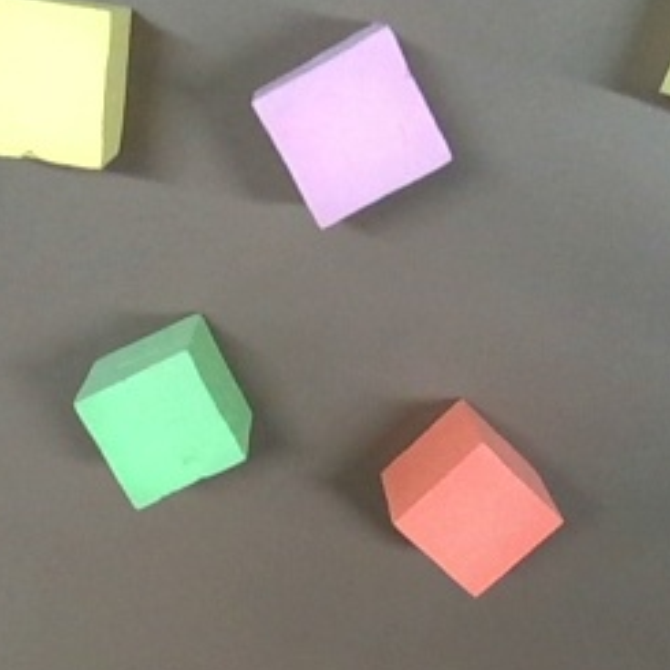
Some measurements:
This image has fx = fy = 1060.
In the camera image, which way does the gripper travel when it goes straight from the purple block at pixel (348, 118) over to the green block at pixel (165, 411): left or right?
Left
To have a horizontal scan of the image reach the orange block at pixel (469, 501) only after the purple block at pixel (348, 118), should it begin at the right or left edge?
Left
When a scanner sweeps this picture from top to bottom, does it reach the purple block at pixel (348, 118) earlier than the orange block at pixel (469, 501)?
Yes
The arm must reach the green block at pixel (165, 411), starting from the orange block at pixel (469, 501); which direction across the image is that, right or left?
Left
